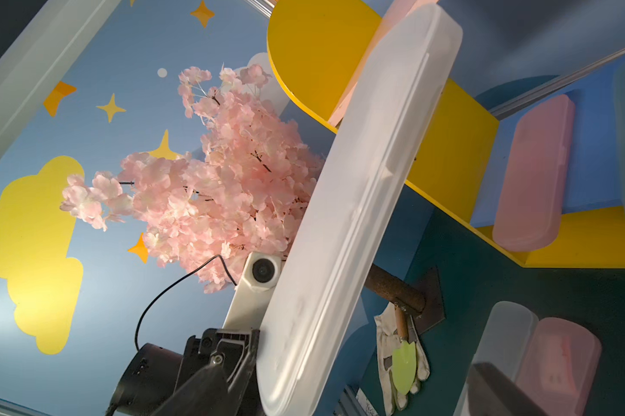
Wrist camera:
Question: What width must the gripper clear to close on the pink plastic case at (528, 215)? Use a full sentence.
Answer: The real width of the pink plastic case at (528, 215) is roughly 8.0 cm.

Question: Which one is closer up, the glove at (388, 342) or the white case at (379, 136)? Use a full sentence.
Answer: Of the two, the glove at (388, 342) and the white case at (379, 136), the one nearest the camera is the white case.

